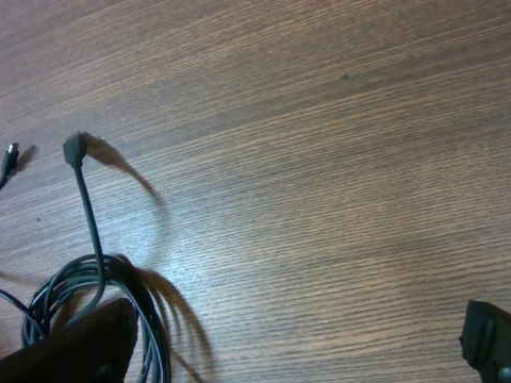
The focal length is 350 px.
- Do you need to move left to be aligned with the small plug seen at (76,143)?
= Yes
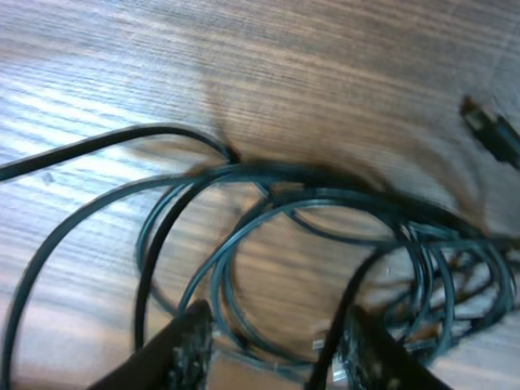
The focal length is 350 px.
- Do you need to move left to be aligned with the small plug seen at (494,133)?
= No
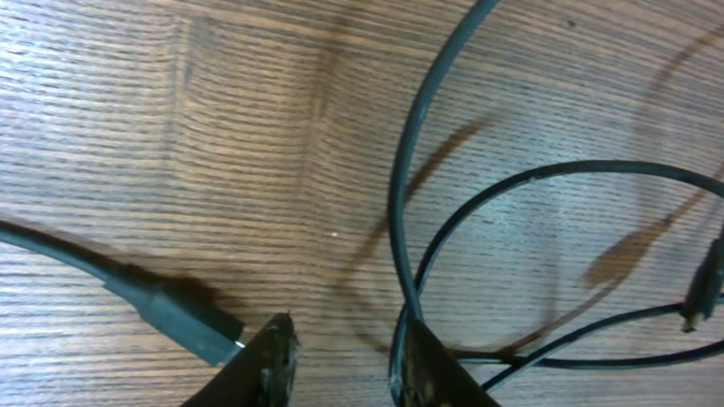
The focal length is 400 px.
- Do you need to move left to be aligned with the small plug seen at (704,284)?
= No
